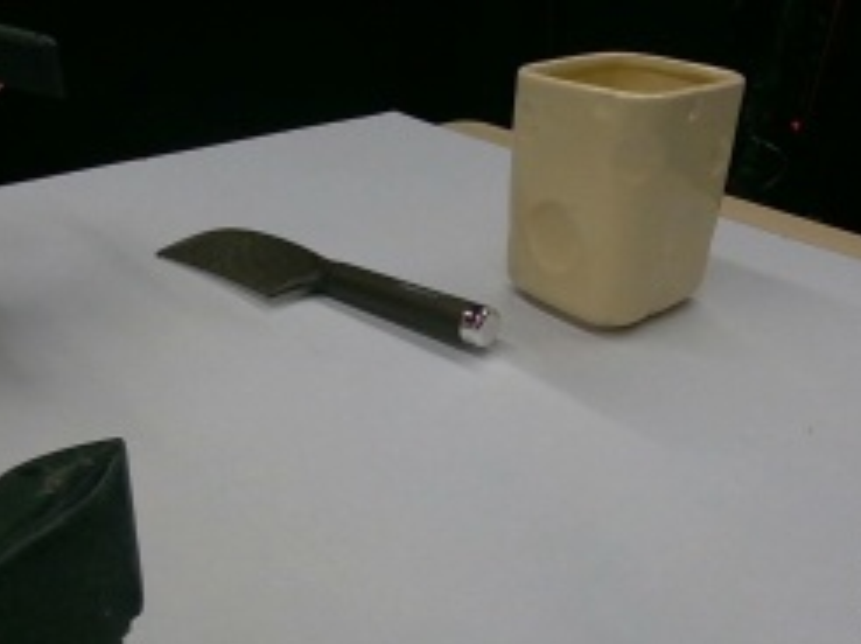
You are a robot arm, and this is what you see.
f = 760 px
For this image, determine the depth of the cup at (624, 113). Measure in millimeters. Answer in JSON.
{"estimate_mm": 304}
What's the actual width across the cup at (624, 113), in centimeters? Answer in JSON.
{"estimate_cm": 9.8}
